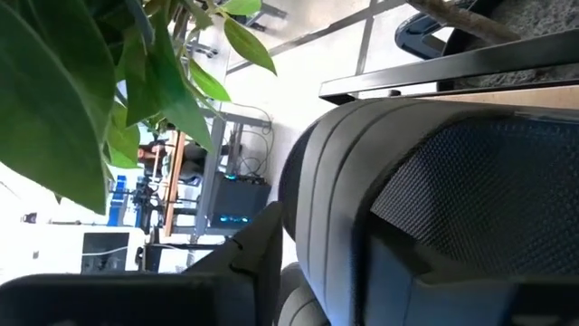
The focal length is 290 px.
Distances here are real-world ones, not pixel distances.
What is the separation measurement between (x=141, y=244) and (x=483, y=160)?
3373 millimetres

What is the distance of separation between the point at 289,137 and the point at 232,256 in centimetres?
259.7

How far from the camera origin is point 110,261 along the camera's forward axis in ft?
9.115

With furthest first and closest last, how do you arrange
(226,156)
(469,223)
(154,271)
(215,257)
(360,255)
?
(226,156), (154,271), (469,223), (360,255), (215,257)

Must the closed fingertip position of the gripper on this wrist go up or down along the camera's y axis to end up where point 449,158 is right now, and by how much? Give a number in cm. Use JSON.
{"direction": "up", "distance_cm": 2.2}

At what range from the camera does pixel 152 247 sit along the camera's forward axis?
9.286 feet

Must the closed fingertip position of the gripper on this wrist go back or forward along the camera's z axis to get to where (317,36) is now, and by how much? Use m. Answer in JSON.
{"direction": "forward", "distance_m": 2.302}

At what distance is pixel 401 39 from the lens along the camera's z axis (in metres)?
0.343

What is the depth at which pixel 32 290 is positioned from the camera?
3.4 cm

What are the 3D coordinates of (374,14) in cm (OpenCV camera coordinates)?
(51.8, -94.4, 182.7)

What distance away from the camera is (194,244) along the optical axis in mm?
3185

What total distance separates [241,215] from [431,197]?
2.973m

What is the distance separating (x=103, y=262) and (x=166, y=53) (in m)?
3.313

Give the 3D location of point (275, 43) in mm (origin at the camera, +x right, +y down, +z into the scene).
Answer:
(-172, -1304, 3140)

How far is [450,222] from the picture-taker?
0.119m

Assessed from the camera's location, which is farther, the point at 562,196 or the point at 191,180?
the point at 191,180

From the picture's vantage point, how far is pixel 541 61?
93 millimetres

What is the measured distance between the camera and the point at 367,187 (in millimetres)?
85

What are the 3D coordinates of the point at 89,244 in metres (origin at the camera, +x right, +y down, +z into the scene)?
(-1.869, 0.726, 2.680)

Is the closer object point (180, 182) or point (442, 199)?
point (442, 199)

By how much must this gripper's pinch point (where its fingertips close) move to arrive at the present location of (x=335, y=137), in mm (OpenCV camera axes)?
(7, -30, 3)

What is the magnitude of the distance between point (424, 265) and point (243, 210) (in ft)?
9.839

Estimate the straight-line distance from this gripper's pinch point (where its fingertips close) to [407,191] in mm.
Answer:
51

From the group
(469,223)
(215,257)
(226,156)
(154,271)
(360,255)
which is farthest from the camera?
(226,156)

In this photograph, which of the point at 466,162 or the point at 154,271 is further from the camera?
the point at 154,271

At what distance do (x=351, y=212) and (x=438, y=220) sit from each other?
53 millimetres

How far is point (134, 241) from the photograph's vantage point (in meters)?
2.934
